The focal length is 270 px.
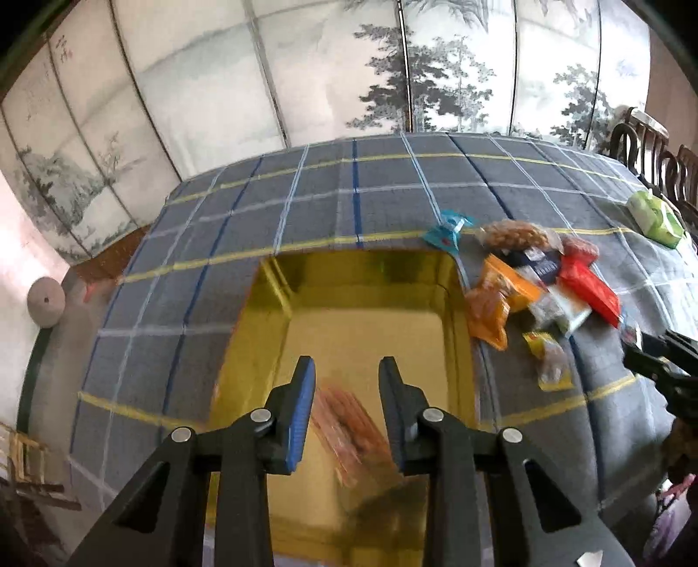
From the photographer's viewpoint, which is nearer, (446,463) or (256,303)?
(446,463)

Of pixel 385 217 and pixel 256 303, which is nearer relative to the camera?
pixel 256 303

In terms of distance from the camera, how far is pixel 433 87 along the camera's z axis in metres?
0.734

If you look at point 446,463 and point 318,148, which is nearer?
point 446,463

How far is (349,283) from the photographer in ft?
0.895

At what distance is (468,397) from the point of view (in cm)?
15.8

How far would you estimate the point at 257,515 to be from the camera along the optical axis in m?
0.039

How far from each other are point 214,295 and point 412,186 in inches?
12.37

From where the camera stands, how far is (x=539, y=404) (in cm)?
17.1

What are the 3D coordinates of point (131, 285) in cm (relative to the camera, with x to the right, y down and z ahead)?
(-36.9, -1.9, 34.7)

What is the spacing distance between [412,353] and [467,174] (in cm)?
32.7

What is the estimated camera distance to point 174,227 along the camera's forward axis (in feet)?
1.383

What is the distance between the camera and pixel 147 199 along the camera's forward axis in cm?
101.6

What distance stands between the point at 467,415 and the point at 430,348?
7.8 cm

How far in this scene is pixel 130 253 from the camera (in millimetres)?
1263

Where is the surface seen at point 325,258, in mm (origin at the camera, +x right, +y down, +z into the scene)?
(-20, -34, 243)

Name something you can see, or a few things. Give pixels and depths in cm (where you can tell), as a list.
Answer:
- green tissue pack [655,216]
- blurred orange snack pack [349,432]: 17.3 cm

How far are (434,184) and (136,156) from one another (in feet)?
4.149
